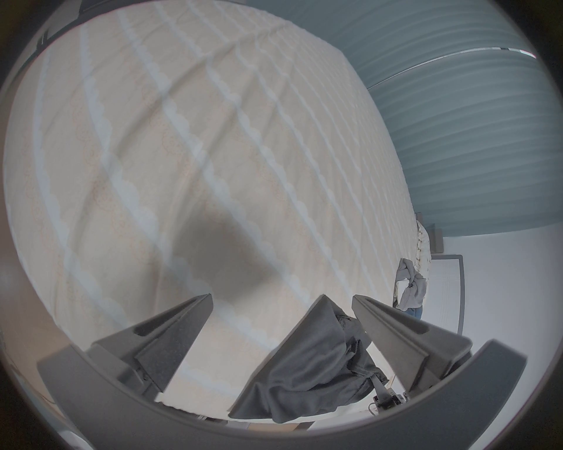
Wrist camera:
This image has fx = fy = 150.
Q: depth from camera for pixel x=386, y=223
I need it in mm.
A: Pixel x=386, y=223 sits about 439 millimeters away.
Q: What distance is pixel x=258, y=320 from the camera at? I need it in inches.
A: Approximately 6.0 inches.
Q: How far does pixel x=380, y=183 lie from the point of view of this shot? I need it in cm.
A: 44.1 centimeters, roughly.
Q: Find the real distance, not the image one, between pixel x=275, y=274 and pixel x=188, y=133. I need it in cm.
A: Around 17.9 centimeters, point to point.
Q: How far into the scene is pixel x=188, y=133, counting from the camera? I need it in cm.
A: Pixel x=188, y=133 sits about 12.2 centimeters away.
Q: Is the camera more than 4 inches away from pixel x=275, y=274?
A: yes
